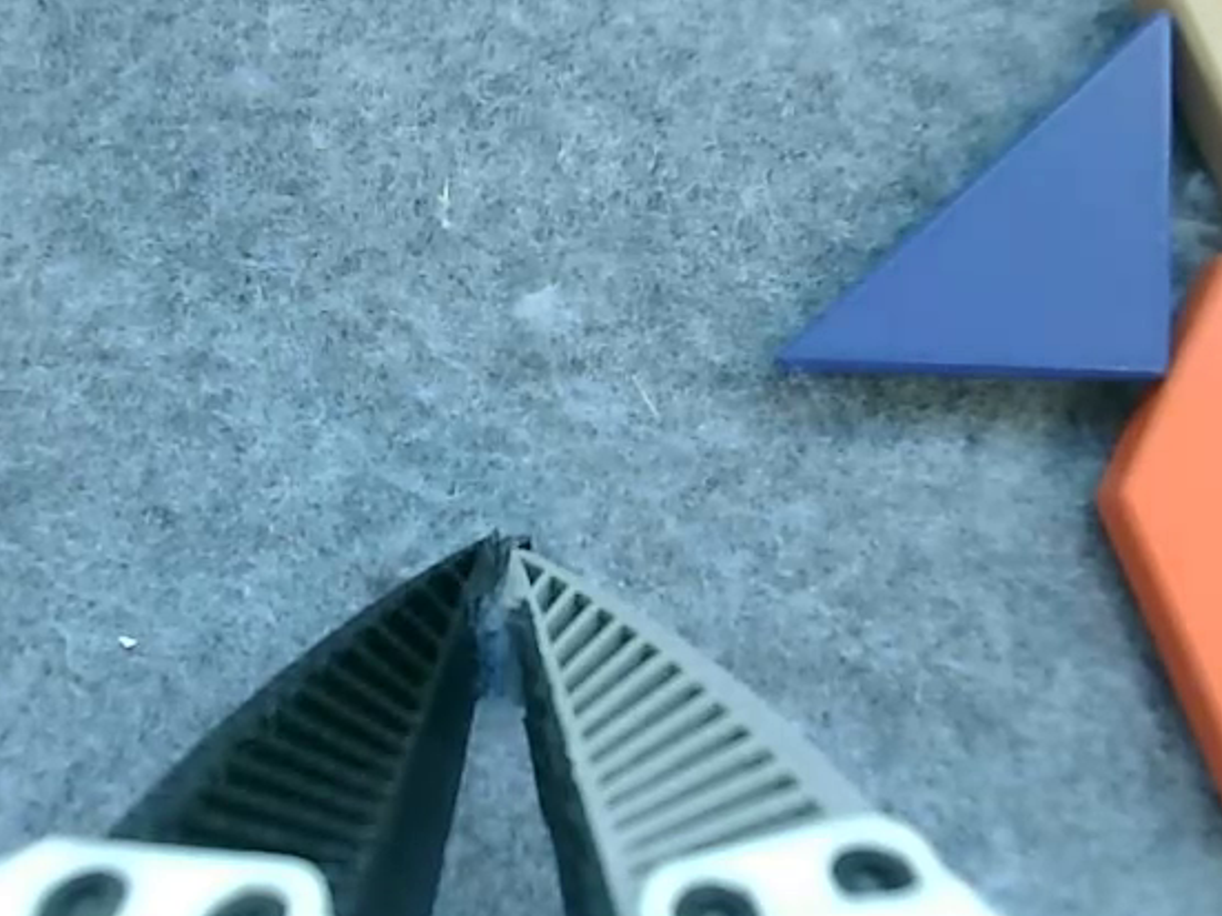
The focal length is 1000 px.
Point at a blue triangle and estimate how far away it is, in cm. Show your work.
Location: (1039, 273)
Edges: (969, 184), (1142, 378)
Size in pixels = sqrt((1142 - 969)**2 + (378 - 184)**2) = 260 px
Physical size ~ 3.2 cm
Depth = focal length * physical size / size in pixels = 1000 * 3.2 / 260 = 12.3 cm
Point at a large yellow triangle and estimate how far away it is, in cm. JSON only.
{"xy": [1209, 5], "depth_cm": 12.6}
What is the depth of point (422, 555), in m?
0.14
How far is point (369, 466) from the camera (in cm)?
14.5
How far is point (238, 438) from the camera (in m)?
0.15
